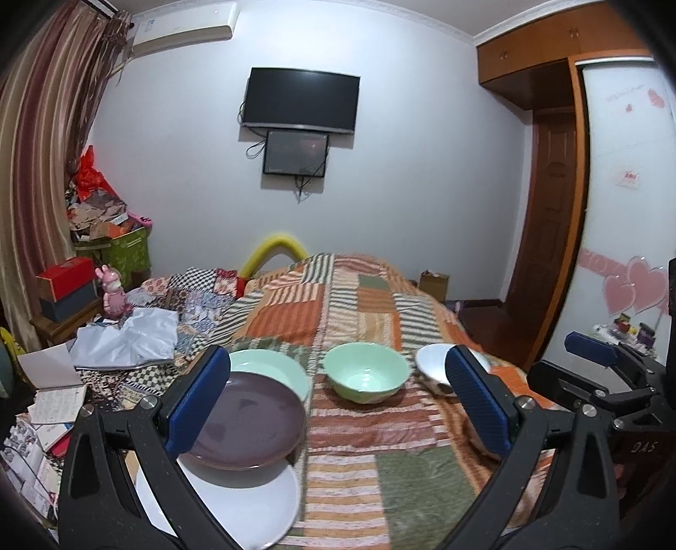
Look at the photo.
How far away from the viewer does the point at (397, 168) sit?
1.70 meters.

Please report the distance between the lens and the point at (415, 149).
1.67 meters.

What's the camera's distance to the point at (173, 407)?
0.06 meters.

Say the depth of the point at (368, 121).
1.55 meters.

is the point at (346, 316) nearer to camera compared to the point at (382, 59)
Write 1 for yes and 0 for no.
1

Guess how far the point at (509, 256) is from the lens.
2.15 meters.

